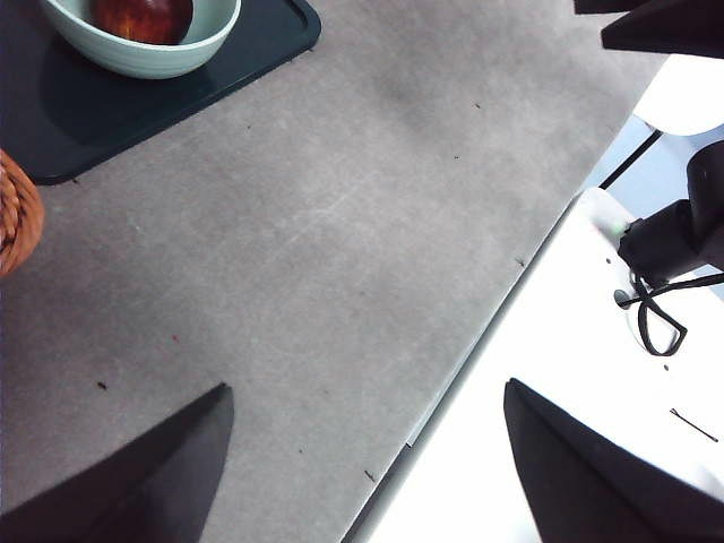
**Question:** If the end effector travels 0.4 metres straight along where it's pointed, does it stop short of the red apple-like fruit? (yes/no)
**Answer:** No

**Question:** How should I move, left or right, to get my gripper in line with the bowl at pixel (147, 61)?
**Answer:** Left

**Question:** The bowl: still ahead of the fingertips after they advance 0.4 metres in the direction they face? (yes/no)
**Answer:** No

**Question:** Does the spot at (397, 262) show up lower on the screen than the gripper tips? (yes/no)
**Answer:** No

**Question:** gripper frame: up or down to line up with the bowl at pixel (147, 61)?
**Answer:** Up

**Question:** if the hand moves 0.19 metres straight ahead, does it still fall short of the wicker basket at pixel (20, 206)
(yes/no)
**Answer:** No

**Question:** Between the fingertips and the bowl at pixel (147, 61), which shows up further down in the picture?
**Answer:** The fingertips

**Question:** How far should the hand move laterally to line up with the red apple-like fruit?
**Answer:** Left 0.134 metres

